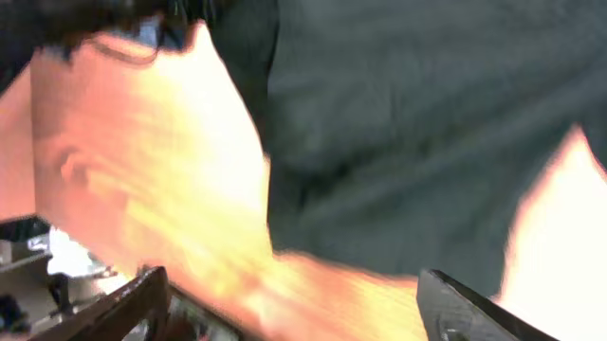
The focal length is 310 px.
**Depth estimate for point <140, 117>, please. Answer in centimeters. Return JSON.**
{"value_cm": 51.5}

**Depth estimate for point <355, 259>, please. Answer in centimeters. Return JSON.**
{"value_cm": 38.3}

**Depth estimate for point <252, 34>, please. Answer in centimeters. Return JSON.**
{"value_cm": 39.6}

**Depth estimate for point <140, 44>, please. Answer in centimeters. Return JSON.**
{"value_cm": 48.7}

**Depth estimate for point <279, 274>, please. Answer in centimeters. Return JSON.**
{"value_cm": 43.9}

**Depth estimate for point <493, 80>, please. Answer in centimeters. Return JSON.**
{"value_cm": 28.9}

